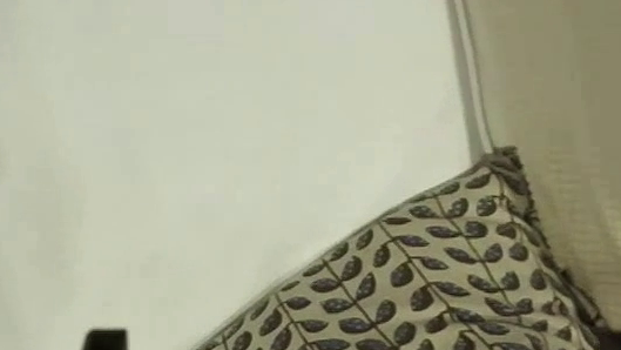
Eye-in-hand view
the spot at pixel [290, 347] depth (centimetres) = 54.3
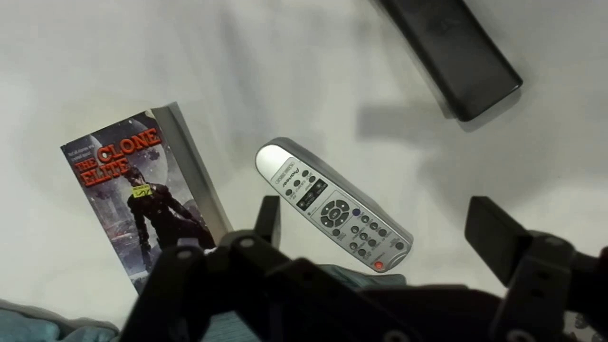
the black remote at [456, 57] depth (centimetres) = 26.8
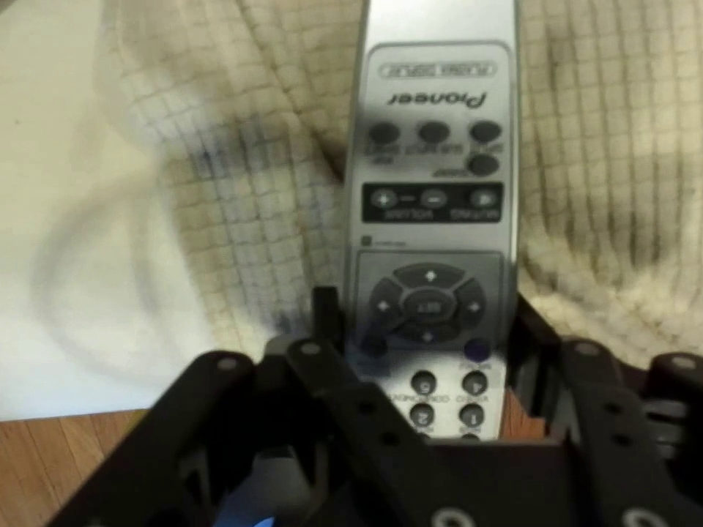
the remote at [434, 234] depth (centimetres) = 14.6
